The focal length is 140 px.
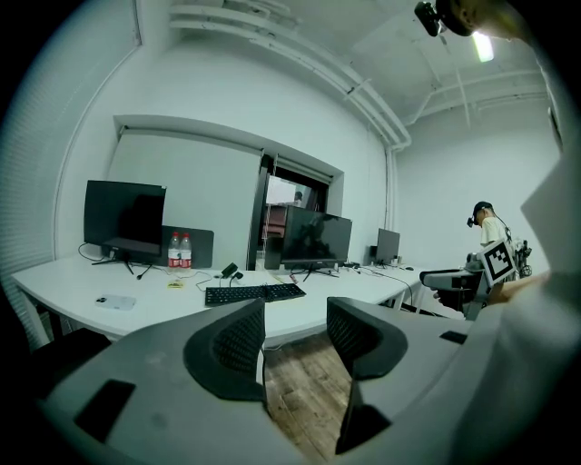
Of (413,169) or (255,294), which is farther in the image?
(413,169)

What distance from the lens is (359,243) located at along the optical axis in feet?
4.930

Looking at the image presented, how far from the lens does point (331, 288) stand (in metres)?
0.746

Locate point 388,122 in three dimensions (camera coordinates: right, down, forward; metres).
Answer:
(1.400, -1.610, 1.435)

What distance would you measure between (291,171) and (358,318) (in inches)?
54.40

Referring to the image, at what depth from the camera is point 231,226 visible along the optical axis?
3.265 ft

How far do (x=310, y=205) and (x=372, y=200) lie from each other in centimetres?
86.9

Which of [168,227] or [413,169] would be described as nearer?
[168,227]

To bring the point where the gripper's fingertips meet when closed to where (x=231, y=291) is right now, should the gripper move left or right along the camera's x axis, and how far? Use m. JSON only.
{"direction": "left", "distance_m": 0.261}

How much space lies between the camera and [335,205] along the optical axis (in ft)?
4.660

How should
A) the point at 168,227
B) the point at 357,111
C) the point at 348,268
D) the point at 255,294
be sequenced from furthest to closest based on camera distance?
the point at 357,111 > the point at 348,268 > the point at 168,227 > the point at 255,294

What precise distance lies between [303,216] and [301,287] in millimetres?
422

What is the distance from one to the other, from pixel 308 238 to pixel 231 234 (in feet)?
1.902

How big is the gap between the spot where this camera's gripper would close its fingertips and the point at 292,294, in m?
0.530

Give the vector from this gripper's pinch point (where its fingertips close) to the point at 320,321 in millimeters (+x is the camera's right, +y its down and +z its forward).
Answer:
(95, 266, 326)

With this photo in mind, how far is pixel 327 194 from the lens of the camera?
5.037ft

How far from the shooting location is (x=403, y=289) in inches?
31.89

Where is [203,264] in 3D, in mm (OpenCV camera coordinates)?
(-540, 200, 742)

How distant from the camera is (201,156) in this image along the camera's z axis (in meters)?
0.839

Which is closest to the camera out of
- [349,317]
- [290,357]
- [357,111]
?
[349,317]

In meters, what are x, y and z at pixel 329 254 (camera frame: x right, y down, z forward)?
(0.280, 0.170, 0.991)

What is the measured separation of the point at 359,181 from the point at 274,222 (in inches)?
43.23

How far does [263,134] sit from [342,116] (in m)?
1.151

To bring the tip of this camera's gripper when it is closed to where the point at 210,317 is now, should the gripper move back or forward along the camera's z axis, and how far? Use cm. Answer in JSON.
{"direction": "back", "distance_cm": 4.0}

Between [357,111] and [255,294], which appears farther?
[357,111]

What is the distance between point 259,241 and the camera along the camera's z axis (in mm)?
1231

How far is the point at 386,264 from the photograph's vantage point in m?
1.569
